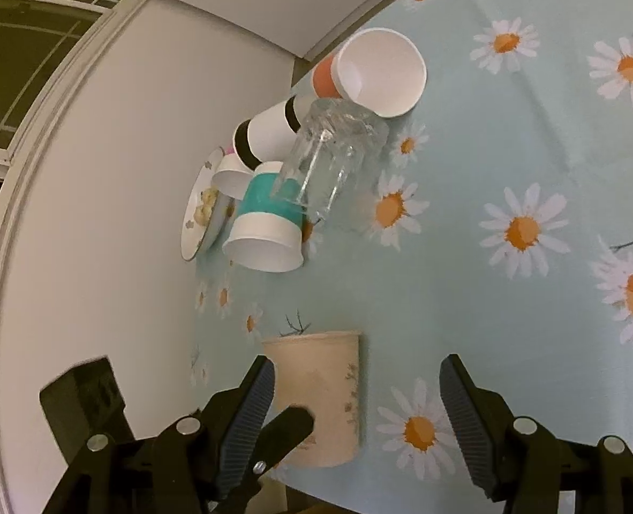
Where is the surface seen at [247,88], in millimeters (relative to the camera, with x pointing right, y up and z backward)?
(-296, 687, -1198)

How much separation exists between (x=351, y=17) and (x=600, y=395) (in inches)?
62.35

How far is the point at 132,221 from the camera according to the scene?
2.602 ft

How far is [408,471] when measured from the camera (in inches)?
6.75

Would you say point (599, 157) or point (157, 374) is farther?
point (157, 374)

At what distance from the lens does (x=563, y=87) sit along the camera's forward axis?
0.453 feet

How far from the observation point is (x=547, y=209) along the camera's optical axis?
142mm

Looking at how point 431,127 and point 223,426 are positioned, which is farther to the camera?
point 431,127

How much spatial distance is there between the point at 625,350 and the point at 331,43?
1.638 meters

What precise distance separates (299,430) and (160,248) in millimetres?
804

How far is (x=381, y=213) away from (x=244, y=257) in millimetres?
141

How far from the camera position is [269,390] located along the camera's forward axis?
4.26 inches

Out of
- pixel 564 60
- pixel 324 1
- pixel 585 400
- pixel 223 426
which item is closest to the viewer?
pixel 223 426

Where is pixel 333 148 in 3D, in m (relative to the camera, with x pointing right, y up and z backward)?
(0.011, 0.076, -0.221)

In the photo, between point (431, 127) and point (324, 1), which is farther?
point (324, 1)

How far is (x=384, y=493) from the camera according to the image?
0.180m

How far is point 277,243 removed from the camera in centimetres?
27.4

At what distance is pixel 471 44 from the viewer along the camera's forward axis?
0.658ft

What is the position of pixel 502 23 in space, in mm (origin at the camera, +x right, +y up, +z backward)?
(136, 189, -178)

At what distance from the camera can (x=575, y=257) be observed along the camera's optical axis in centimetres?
12.5

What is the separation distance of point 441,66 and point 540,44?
8.7cm

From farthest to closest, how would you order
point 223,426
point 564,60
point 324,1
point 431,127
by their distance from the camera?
point 324,1
point 431,127
point 564,60
point 223,426

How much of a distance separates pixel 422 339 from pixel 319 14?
151.0cm
